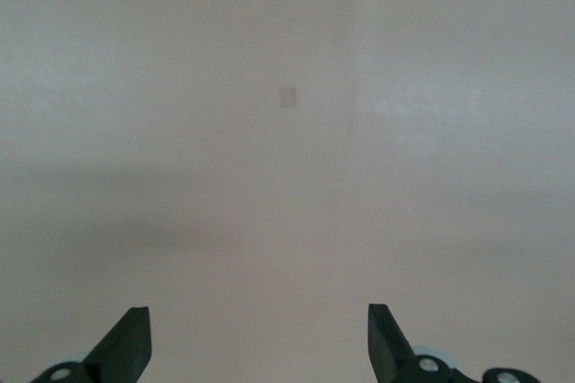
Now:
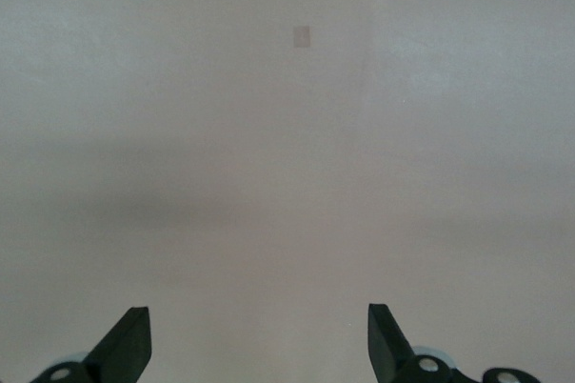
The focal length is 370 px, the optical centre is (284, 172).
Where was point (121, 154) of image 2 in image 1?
[99, 214]
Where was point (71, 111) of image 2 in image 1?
[48, 170]
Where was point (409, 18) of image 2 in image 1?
[394, 80]
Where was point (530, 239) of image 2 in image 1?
[522, 300]
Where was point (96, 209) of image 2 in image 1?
[70, 271]
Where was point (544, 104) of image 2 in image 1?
[528, 164]
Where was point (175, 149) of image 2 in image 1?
[156, 208]
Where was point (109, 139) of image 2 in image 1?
[87, 198]
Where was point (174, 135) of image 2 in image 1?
[156, 195]
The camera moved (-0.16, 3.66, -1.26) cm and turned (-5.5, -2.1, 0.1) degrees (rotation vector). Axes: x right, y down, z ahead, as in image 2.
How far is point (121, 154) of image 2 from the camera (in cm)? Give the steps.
Same point in image 1: (99, 214)
Lens distortion: small
With the camera's turn undone = (99, 214) rotated by (5.5, 2.1, -0.1) degrees = (117, 178)
Shift in y = 178 − 154 = 24 px
Pixels from centre = 178 − 172 = 6 px
Depth = (focal length × move down − pixels from centre × move ahead) ÷ shift = (370 × 3.66 − 6 × (-1.26)) ÷ 24 = (1354.2 − (-7.56)) ÷ 24 = 1361.76 ÷ 24 = 56.7 cm
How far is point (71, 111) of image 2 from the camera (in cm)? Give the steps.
Same point in image 1: (48, 170)
Lens distortion: small
With the camera's turn undone = (48, 170) rotated by (5.5, 2.1, -0.1) degrees = (66, 135)
Shift in y = 135 − 111 = 24 px
Pixels from centre = 135 − 172 = -37 px
Depth = (focal length × move down − pixels from centre × move ahead) ÷ shift = (370 × 3.66 − (-37) × (-1.26)) ÷ 24 = (1354.2 − 46.62) ÷ 24 = 1307.58 ÷ 24 = 54.5 cm
